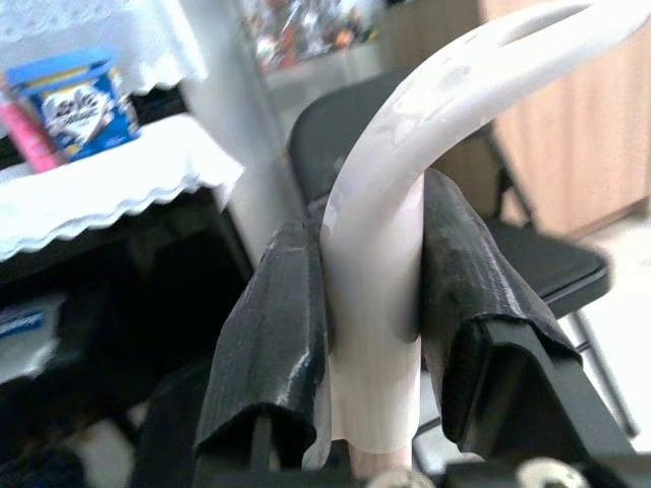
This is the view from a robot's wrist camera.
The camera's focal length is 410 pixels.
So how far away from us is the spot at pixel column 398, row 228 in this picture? Approx. 7 cm
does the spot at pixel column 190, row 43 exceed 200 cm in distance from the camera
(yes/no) No
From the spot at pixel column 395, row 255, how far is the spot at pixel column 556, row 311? Approx. 67 cm
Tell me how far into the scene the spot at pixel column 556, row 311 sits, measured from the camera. Approx. 63 cm
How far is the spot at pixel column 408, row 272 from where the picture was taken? Approx. 7 cm
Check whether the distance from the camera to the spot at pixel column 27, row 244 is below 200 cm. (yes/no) Yes
